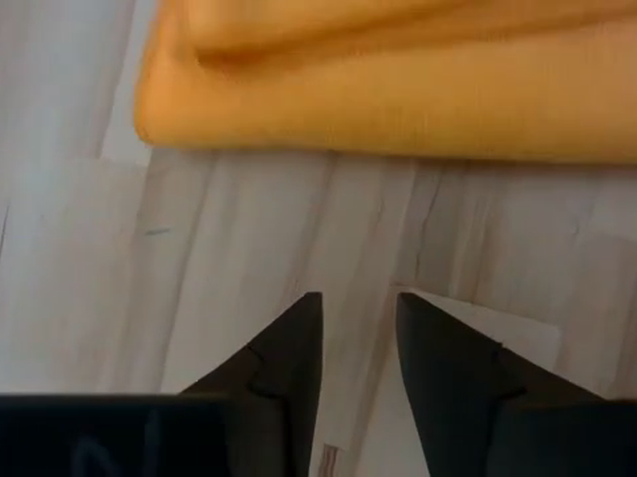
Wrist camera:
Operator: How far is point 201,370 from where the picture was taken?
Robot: approximately 14.0 centimetres
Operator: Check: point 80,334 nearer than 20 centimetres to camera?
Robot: yep
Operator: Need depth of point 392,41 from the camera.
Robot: approximately 11.6 centimetres
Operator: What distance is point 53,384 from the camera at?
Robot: approximately 15.9 centimetres
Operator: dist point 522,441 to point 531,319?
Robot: approximately 6.6 centimetres
